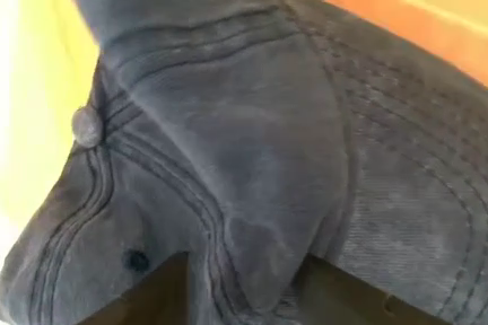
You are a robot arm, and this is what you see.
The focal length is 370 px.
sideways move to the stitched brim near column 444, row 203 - Right: 58 millimeters.
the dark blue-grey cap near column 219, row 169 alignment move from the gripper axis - Left: 8 millimeters, up: 30 millimeters.
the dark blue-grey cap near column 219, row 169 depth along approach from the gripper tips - 5 millimeters.
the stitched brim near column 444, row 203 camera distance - 106 millimeters.
